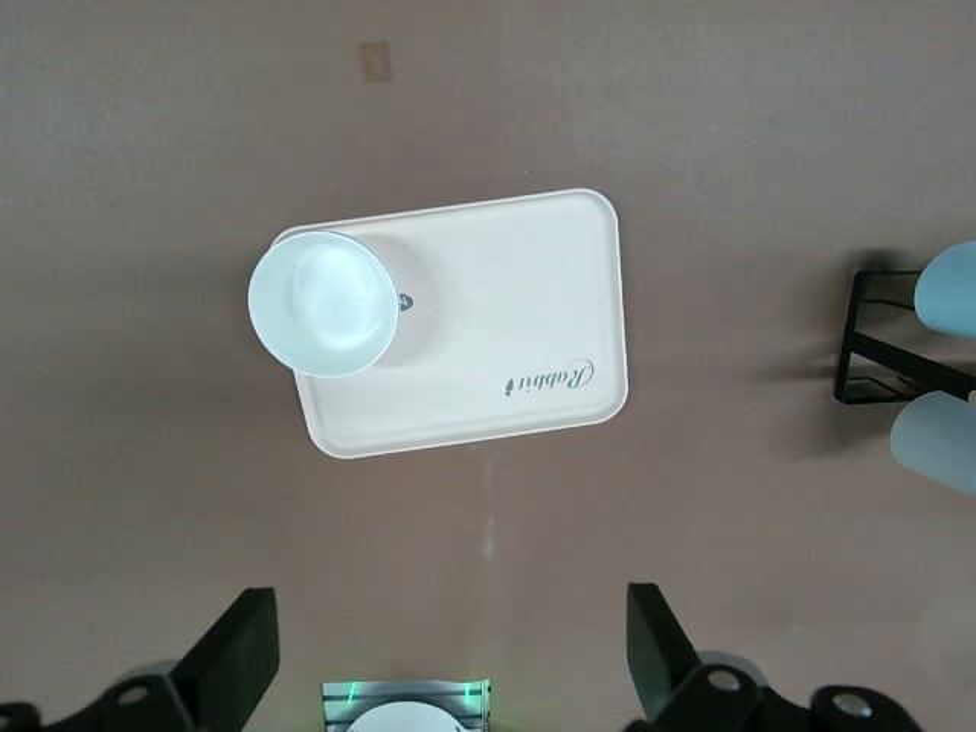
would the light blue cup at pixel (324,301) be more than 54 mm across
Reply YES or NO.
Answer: YES
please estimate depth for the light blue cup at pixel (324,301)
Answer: about 513 mm
